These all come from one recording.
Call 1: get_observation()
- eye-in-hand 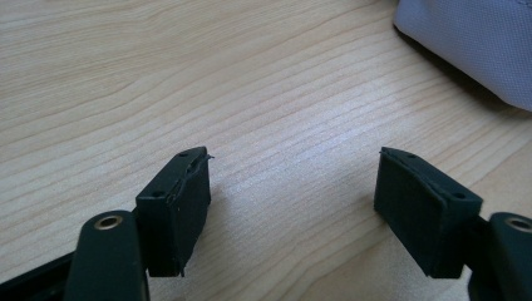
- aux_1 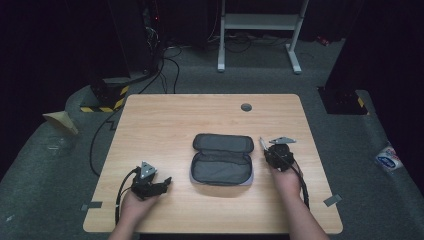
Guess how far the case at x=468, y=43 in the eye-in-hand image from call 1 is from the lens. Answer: 0.120 m
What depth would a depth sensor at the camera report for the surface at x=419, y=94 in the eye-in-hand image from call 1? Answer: 0.134 m
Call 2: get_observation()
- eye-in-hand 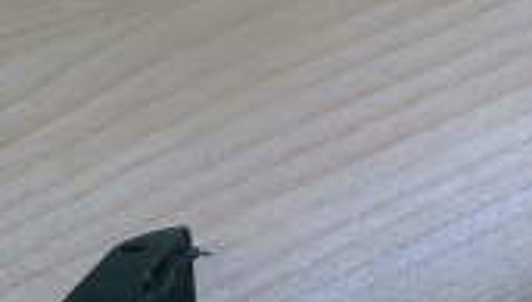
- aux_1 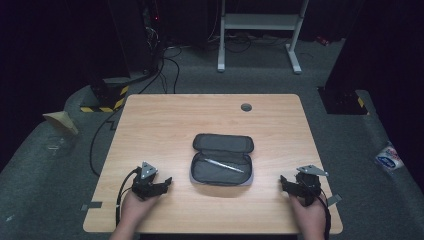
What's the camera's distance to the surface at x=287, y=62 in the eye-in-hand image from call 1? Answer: 0.144 m
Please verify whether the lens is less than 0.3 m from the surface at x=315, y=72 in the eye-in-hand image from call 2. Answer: Yes
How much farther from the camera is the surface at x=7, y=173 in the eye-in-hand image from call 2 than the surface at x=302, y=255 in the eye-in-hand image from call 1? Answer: 0.034 m
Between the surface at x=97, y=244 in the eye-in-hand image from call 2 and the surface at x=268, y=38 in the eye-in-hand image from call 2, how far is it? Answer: 0.056 m
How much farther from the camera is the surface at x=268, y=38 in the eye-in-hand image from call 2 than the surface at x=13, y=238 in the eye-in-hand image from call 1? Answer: 0.047 m
